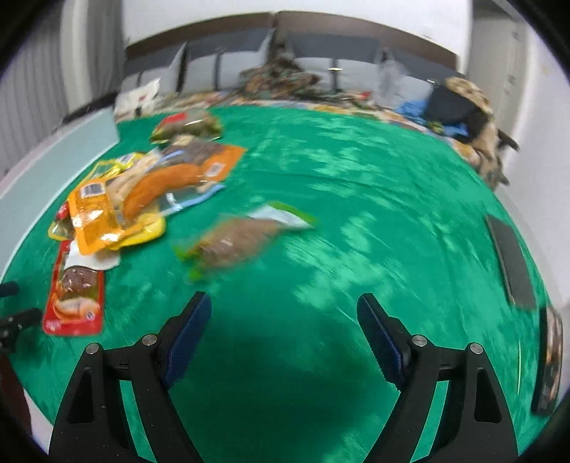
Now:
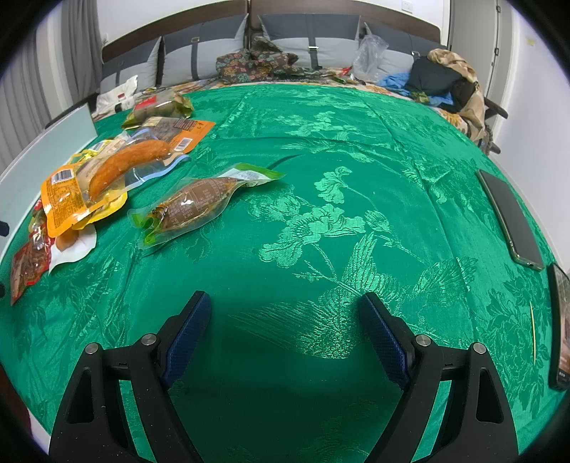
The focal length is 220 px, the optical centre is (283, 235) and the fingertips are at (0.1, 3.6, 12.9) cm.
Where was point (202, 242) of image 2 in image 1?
[244, 281]
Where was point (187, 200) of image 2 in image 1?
[231, 239]
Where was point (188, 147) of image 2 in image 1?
[221, 174]
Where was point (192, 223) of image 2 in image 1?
[236, 263]
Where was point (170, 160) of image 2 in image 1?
[204, 188]
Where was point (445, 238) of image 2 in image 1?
[451, 287]
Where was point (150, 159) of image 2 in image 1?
[184, 185]
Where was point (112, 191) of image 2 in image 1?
[148, 215]
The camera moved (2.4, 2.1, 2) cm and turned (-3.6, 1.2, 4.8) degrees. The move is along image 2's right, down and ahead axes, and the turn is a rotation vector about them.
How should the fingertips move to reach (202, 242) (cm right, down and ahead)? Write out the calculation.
Match in image 1: (244, 281)
Lens distortion: small
With the camera's turn undone = (244, 281) rotated by (3.6, -1.2, -4.8) degrees = (243, 270)
Disparity in x = 243 − 202 = 41 px
Pixels from centre = 243 − 283 = -40 px
Depth = (focal length × move right − pixels from centre × move ahead) / disparity = (220 × 2.4 − (-40) × 2) / 41 = (528 − (-80)) / 41 = 608 / 41 = 14.8 cm
Right of the camera ≈ -5.7 cm
Down from the camera ≈ 0.5 cm
From the fingertips = (right, down, depth) − fingertips = (-5.7, 0.5, 14.8) − (0.1, 3.6, 12.9) = (-5.8, -3.1, 1.9) cm
Would the fingertips close on that exact spot? no
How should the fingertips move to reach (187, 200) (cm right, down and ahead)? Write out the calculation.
Match in image 1: (231, 239)
Lens distortion: too large to triangulate
Depth by eye ≈ 13.9 cm
Right of the camera ≈ -6.5 cm
Down from the camera ≈ -2.4 cm
From the fingertips = (right, down, depth) − fingertips = (-6.5, -2.4, 13.9) − (0.1, 3.6, 12.9) = (-6.6, -6.0, 1.0) cm
Would the fingertips close on that exact spot? no
